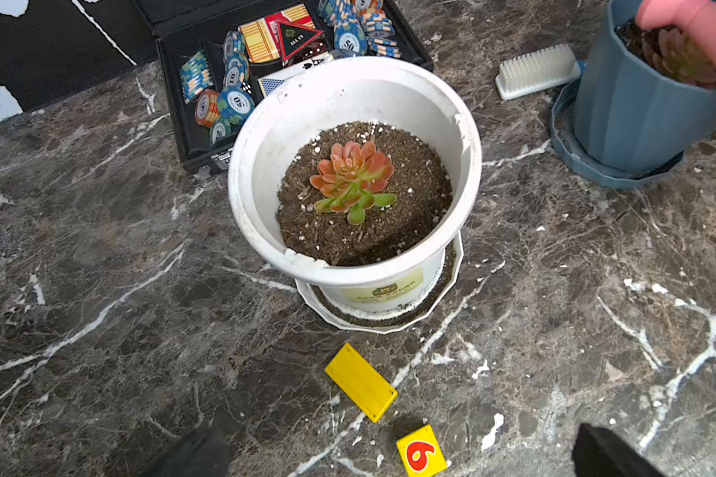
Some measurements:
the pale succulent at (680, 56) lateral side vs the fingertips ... right
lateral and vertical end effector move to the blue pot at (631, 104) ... 18.9 cm right and 4.3 cm up
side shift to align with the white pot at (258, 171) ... 9.7 cm left
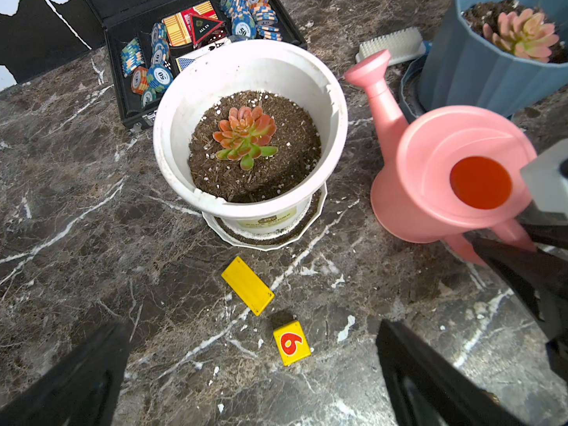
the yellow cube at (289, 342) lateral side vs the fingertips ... right
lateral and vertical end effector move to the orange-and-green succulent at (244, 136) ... 0.6 cm left and 1.6 cm up
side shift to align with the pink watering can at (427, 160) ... 14.3 cm right
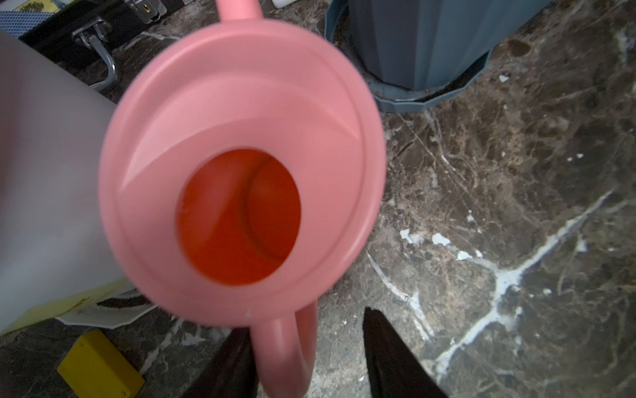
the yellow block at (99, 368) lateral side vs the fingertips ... left
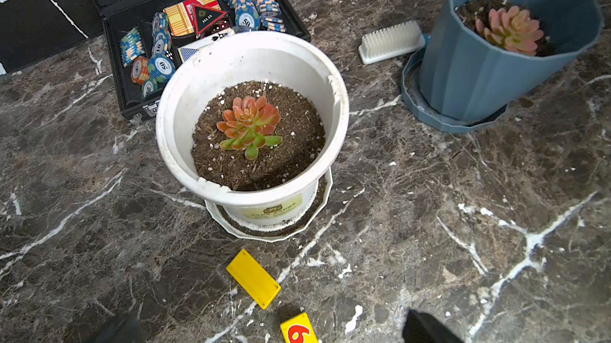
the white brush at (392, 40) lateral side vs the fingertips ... right
